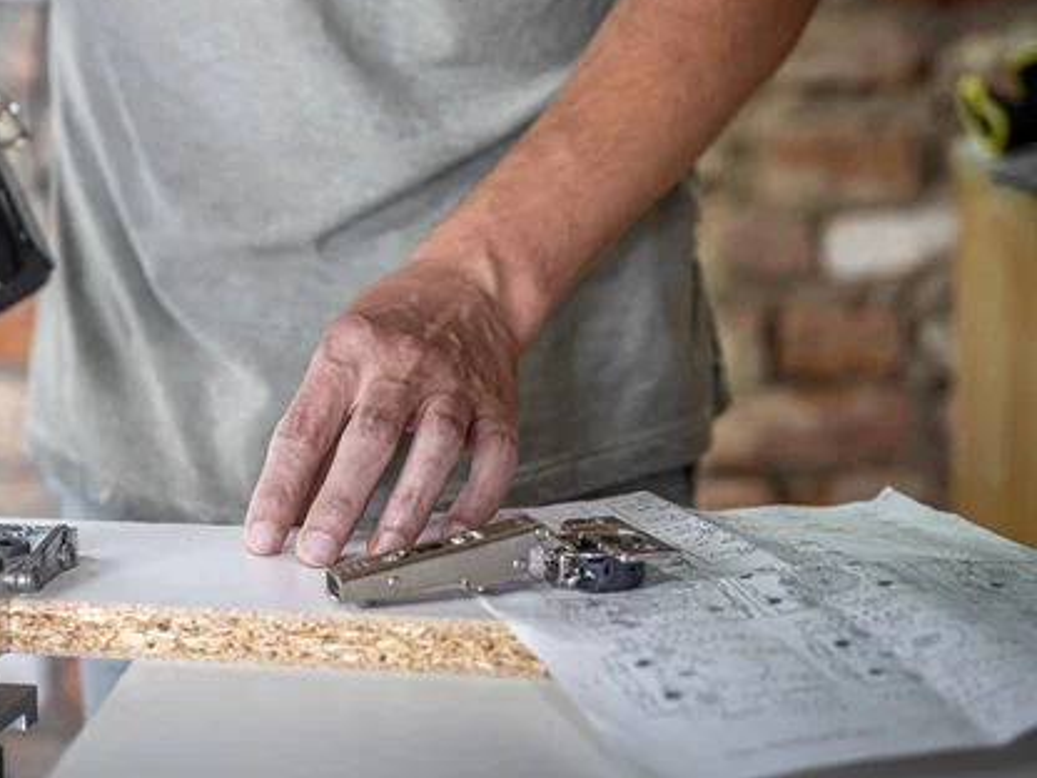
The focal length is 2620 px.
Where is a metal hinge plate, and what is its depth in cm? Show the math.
Position in the image: (504, 559)
Edge pixels: (327, 579), (671, 547)
Apparent span = √((671 - 327)² + (579 - 547)²) = 345 px
Actual span ≈ 11.5 cm
Depth = focal length × actual span / apparent span = 2620 × 11.5 / 345 = 87.3 cm
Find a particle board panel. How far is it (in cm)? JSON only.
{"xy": [218, 609], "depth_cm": 85.0}
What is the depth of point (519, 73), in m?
1.10
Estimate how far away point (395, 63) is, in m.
1.10
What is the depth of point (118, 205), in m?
1.16
